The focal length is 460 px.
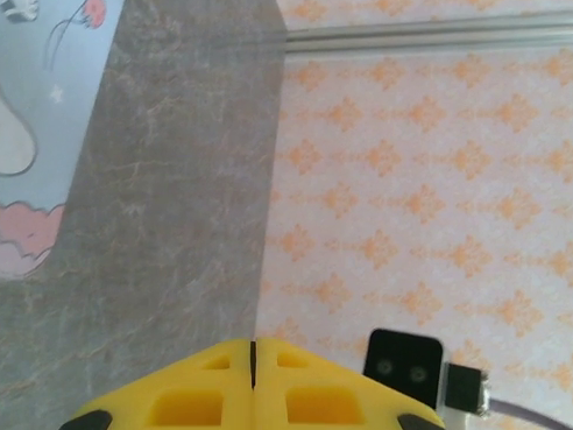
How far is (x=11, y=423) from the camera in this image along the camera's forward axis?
22.6cm

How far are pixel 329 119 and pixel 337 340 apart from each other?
345mm

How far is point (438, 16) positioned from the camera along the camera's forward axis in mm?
705

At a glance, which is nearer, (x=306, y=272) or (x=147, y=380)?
(x=147, y=380)

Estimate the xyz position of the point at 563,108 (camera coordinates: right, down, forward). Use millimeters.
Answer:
(394, -152, 678)

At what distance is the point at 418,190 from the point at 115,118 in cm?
51.2

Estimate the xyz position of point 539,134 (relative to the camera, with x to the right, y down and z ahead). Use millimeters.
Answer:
(361, -116, 679)

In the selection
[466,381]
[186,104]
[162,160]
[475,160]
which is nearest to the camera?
[466,381]

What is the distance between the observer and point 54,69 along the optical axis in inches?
5.39

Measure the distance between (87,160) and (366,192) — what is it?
50.9 centimetres

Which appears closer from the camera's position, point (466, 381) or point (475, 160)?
point (466, 381)

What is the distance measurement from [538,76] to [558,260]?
26.9 cm

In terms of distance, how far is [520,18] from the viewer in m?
0.683

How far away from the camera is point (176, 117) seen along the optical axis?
14.89 inches

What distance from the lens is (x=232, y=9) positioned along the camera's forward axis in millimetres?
489

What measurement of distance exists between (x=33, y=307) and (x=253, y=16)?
44.9 centimetres

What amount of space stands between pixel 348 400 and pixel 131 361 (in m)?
0.302

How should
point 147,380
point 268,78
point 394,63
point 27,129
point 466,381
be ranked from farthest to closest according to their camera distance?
point 394,63, point 268,78, point 466,381, point 27,129, point 147,380

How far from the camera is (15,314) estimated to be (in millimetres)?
223

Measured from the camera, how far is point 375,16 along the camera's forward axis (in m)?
0.714

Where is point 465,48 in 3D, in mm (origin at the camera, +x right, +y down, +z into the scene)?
(275, -258, 718)

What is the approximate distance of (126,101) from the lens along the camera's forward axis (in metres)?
0.305

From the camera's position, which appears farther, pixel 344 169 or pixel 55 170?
pixel 344 169
